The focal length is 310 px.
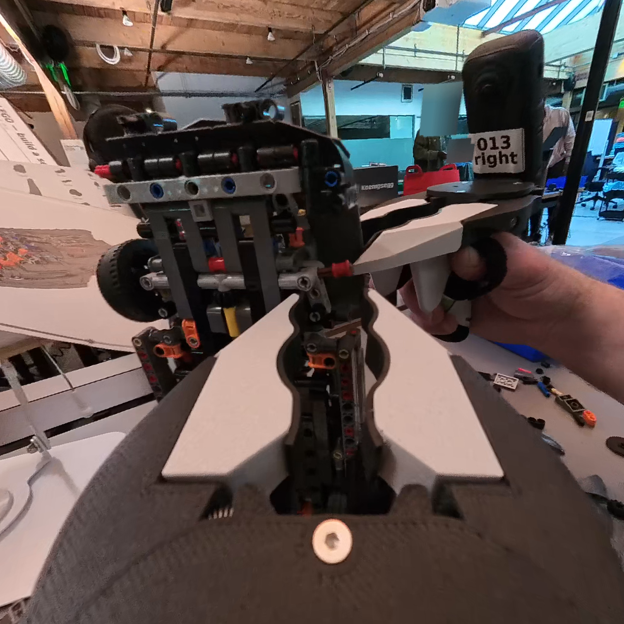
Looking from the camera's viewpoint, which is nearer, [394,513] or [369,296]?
[394,513]

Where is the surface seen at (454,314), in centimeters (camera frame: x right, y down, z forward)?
(11.0, 0.2, 23.0)

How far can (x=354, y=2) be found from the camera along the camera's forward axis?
15.782 ft

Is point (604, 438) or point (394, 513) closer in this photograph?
point (394, 513)

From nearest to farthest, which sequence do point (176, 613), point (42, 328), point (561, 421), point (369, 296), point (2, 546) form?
point (176, 613) → point (369, 296) → point (42, 328) → point (2, 546) → point (561, 421)

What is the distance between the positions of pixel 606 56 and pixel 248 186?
5.199ft

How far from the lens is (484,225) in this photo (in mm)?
164

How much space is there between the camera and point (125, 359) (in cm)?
56.5

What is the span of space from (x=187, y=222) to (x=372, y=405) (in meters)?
0.113

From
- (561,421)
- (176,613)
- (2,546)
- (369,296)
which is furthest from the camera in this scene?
(561,421)

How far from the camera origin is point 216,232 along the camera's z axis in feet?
0.464

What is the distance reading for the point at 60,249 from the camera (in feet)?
1.058

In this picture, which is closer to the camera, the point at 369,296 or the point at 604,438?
the point at 369,296

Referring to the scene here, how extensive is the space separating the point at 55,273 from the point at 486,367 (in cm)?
49.5

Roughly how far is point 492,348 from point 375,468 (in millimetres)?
458

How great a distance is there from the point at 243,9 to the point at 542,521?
257.31 inches

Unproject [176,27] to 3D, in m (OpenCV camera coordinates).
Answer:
(-2.059, -4.403, 5.228)

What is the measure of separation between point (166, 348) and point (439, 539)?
0.152m

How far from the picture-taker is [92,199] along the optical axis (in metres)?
0.387

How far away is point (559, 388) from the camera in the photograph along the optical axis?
1.154 feet

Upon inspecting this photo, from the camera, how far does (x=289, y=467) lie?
0.075 m

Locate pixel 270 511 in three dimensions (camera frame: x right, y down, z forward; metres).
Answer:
(-0.007, 0.037, 0.057)

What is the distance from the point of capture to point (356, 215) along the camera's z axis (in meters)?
0.140
